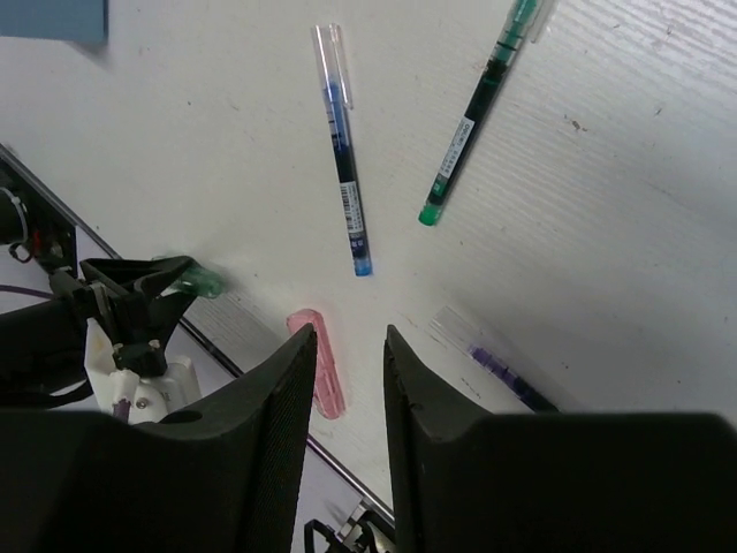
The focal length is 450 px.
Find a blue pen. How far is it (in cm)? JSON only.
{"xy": [328, 40], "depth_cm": 24.6}
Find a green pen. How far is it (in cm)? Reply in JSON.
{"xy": [487, 92], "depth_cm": 20.4}
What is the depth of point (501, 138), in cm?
21.4
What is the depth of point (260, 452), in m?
0.071
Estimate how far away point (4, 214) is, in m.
0.490
